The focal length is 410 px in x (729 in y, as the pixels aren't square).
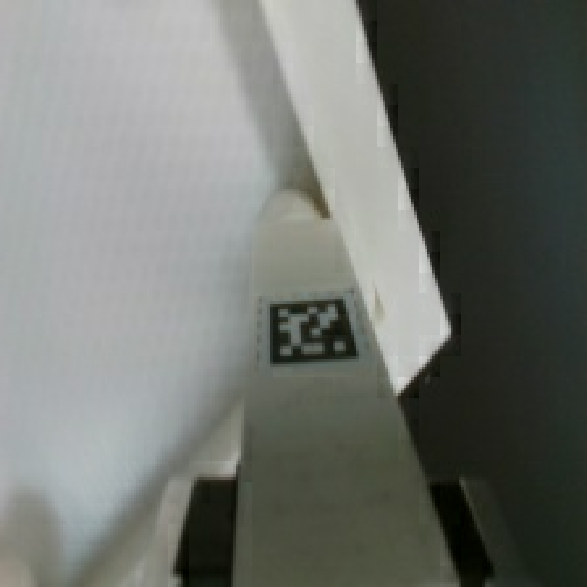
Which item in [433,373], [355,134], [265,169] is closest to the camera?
[355,134]

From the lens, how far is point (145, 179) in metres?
0.169

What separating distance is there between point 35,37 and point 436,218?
0.168m

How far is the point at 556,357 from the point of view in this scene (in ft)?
0.681

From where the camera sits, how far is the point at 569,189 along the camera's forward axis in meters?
0.192

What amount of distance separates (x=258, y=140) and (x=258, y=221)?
1.9 centimetres

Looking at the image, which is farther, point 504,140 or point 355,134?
point 504,140

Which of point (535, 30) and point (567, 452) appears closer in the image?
point (535, 30)

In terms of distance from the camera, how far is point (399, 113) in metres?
0.177

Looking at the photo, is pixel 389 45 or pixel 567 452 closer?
pixel 389 45

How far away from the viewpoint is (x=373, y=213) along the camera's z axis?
158 millimetres

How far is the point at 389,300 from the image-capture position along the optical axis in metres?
0.165

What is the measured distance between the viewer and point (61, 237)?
17.0cm

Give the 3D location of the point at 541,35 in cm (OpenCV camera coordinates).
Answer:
(10.4, -6.1, 17.8)

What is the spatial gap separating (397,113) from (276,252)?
0.083 m

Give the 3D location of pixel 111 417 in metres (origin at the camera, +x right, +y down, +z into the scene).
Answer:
(-0.083, 0.033, 0.186)

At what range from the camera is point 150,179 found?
0.170 meters

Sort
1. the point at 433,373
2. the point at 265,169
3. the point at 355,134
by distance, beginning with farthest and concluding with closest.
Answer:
1. the point at 433,373
2. the point at 265,169
3. the point at 355,134

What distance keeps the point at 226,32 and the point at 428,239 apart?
10.1 cm

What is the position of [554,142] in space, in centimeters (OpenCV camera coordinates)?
(11.6, -3.7, 18.7)

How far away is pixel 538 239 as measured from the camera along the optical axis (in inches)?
7.67

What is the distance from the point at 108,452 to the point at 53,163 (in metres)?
0.074
